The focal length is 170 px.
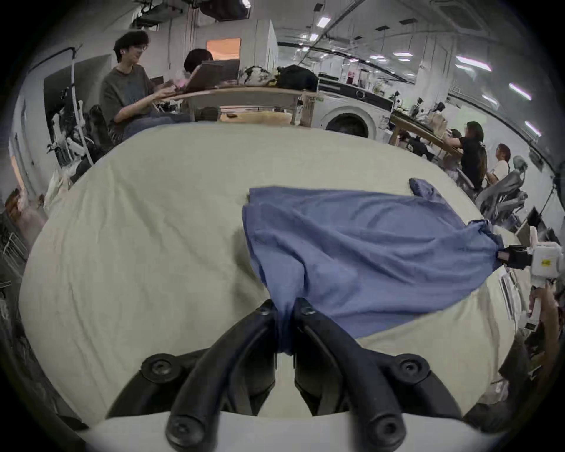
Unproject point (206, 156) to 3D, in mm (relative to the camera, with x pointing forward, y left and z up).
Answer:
(415, 215, 199)

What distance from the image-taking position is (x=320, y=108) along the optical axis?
3.028 ft

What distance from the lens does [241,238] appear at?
0.243m

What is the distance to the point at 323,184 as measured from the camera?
36.8cm

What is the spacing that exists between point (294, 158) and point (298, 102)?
77.5 centimetres

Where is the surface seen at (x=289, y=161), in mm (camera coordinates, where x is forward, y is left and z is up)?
(429, -17, 174)

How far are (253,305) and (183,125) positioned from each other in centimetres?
93.3

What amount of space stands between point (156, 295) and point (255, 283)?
0.449ft

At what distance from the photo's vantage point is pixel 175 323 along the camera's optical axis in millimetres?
151

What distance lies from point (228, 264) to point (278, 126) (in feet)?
2.352

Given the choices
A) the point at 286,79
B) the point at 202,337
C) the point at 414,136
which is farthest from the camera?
the point at 414,136

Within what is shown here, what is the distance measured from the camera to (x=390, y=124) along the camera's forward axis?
970 mm

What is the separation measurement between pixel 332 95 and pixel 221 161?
37.49 inches

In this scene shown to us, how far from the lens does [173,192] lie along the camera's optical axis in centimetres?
29.4

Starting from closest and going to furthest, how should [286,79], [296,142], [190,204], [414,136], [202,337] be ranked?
[202,337] < [190,204] < [296,142] < [286,79] < [414,136]

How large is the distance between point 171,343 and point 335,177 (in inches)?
17.92

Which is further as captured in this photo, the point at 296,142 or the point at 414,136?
the point at 414,136

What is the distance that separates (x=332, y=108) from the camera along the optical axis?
2.998 feet

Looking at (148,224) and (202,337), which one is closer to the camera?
(202,337)

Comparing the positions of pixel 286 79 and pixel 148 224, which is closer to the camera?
pixel 148 224

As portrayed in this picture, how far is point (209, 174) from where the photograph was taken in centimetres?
34.9

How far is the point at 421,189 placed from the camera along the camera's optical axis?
37.9cm

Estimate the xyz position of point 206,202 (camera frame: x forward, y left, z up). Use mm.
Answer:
(285, 139, 44)
